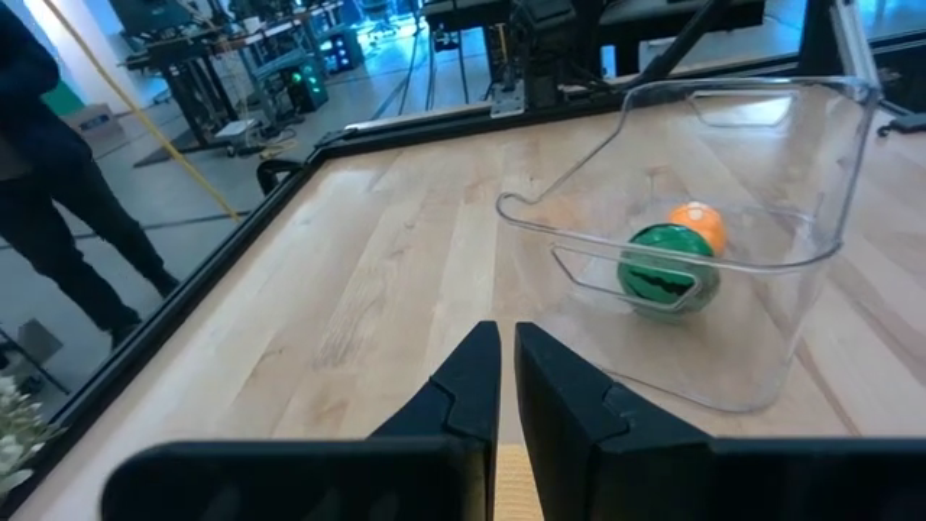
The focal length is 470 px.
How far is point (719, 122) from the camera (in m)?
0.577
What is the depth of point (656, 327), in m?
0.321
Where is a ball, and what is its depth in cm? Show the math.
Pixel: (696, 216)
Endpoints: (679, 206), (725, 239)
Size in the image = sqrt((725 - 679)^2 + (239 - 206)^2) = 57 px
Physical size: about 4.3 cm
Distance from the camera = focal length * physical size / size in the image = 470 * 4.3 / 57 = 35.5 cm
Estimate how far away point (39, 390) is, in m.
1.739
